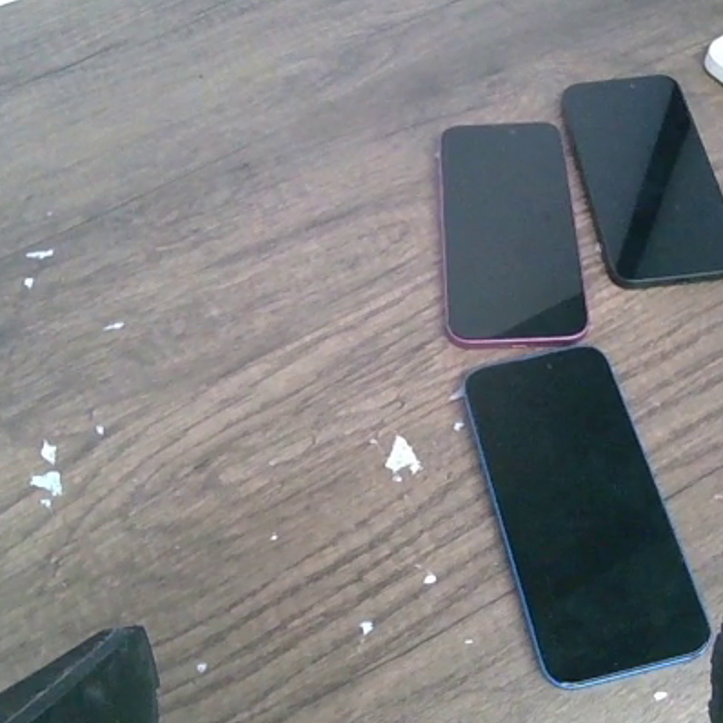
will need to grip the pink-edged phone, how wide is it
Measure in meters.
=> It measures about 0.069m.
